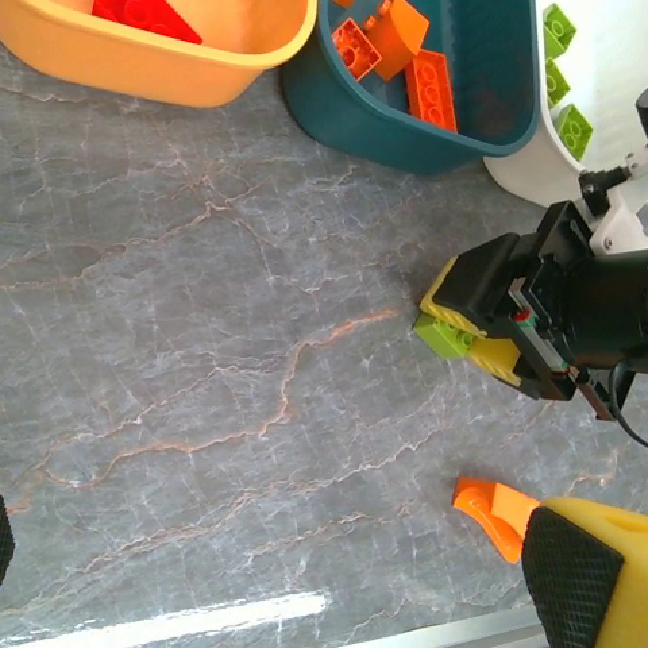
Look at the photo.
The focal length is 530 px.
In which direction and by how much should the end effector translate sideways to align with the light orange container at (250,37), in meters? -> Roughly 0.012 meters left for the light orange container at (250,37).
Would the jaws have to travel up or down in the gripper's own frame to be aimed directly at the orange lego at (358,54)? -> To aim directly at the orange lego at (358,54), the end effector must shift, in its own frame, up.
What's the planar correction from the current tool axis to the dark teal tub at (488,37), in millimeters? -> To center the dark teal tub at (488,37) on the tool axis, the gripper moves 156 millimeters right and 94 millimeters up.
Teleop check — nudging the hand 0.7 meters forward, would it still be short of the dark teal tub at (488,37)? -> no
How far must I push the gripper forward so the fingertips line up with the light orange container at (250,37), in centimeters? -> 29.0 centimeters ahead.
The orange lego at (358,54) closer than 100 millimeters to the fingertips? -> no
